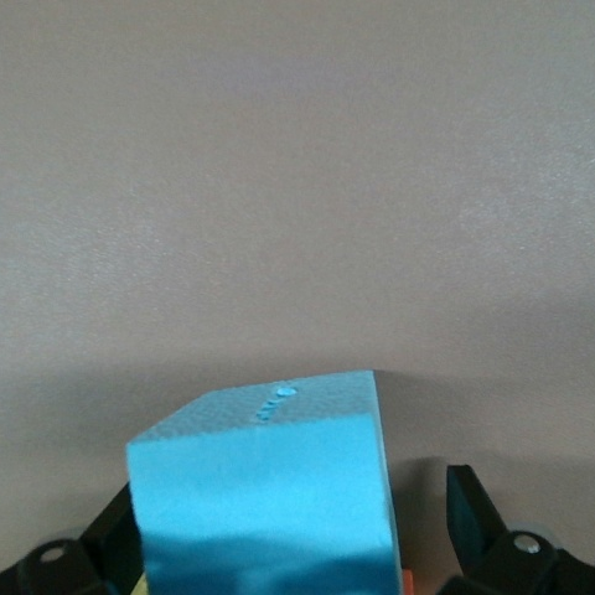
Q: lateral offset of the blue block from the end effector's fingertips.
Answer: 0.6 cm to the left
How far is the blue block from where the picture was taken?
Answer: 9.8 cm
